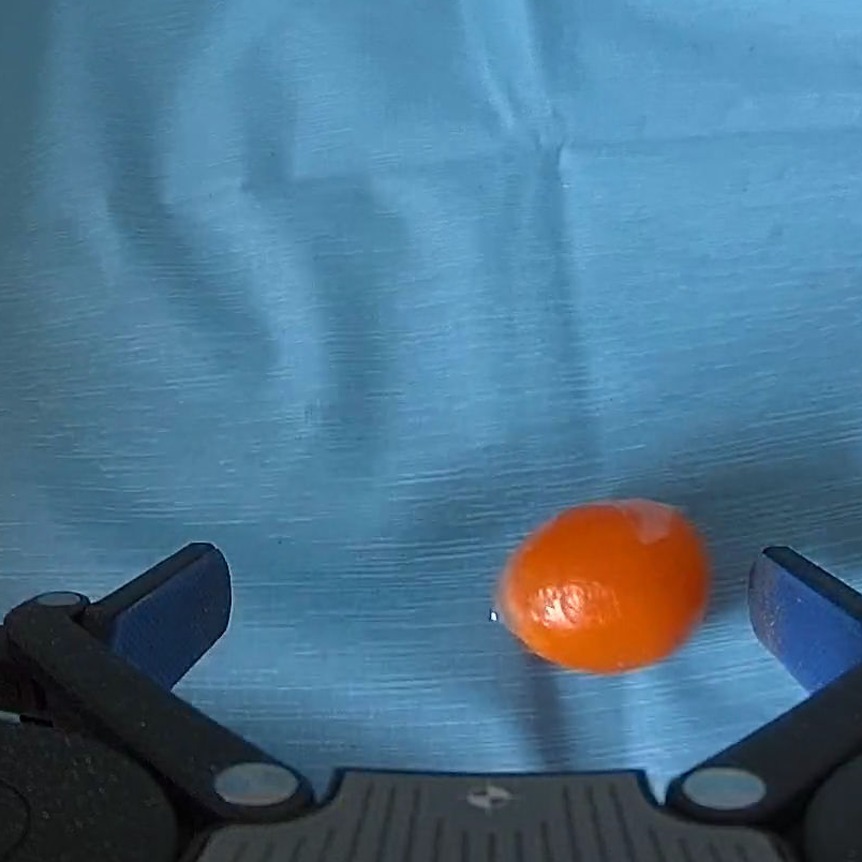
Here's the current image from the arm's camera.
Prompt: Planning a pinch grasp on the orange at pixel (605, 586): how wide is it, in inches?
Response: 1.6 in

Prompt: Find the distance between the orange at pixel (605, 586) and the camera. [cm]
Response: 13.9 cm

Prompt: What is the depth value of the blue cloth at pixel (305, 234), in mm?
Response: 194 mm

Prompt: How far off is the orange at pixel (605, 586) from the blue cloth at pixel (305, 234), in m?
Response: 0.113 m

